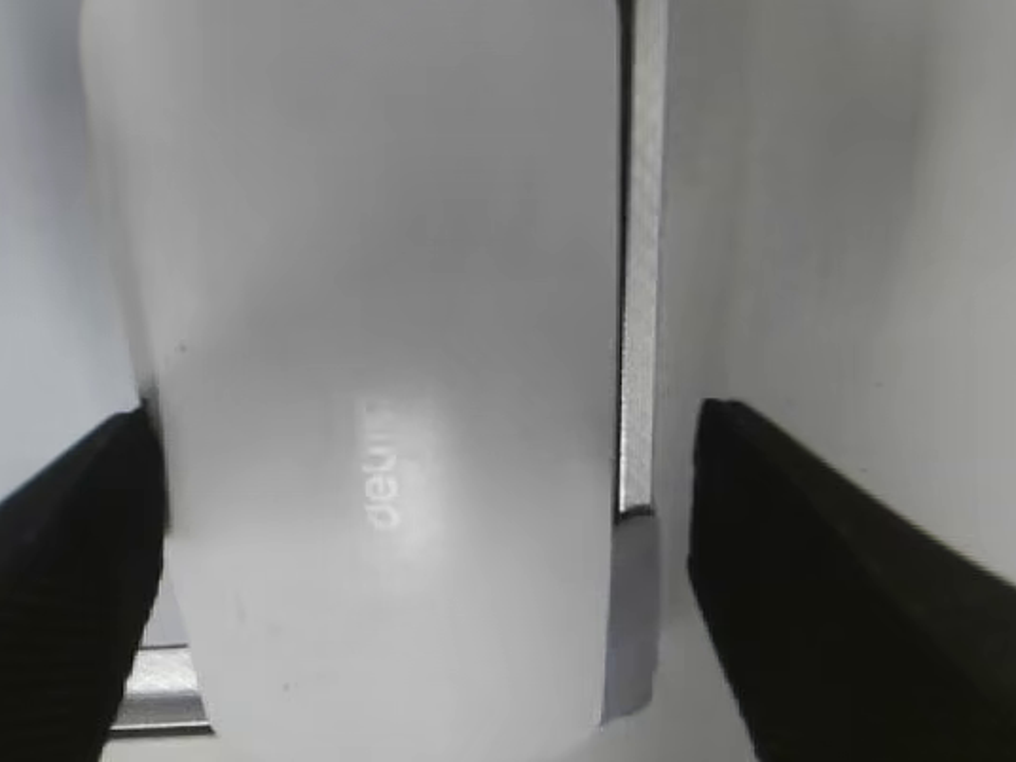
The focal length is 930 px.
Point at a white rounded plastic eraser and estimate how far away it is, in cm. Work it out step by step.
Pixel: (372, 326)
Endpoints: (135, 326), (615, 326)
Apparent size = 615 - 135 = 480 px
Actual size ≈ 5.8 cm
Distance = focal length * actual size / apparent size = 930 * 5.8 / 480 = 11.2 cm
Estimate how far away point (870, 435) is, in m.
0.168
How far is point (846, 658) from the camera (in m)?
0.082
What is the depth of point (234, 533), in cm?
12.2
